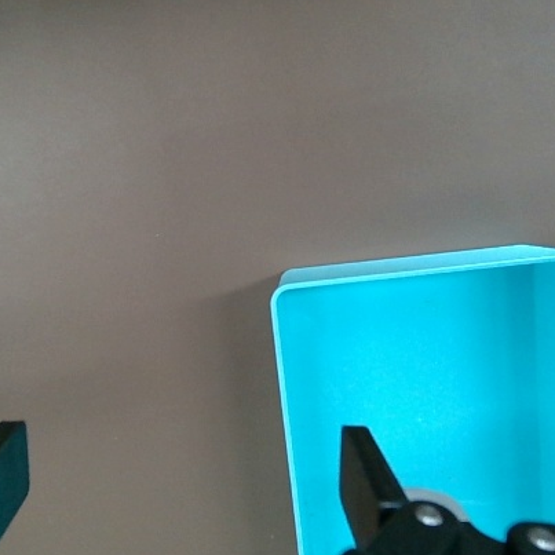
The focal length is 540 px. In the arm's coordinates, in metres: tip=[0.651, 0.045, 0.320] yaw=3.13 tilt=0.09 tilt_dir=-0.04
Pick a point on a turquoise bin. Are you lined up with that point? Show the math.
Turquoise bin: pixel (475, 358)
Where the gripper would land: (240, 269)
Gap right in the image ≈ 0.207 m
Gap up in the image ≈ -0.080 m
Image right, in the arm's axes = (cos(yaw), sin(yaw)) = (cos(3.13), sin(3.13)) = (-1.000, 0.012)
Image up, in the arm's axes = (-sin(yaw), cos(yaw)) = (-0.012, -1.000)
Move = gap right × image right + gap up × image up = 0.207 × (-1.000, 0.012) + (-0.080) × (-0.012, -1.000) = (-0.206, 0.082) m
New position = tip + move = (0.651, 0.045) + (-0.206, 0.082) = (0.445, 0.127) m
Length of the move = √((-0.206)² + 0.082²) = 0.222 m
Lined up (within 0.02 m)? 0.222 ≥ 0.02, so no
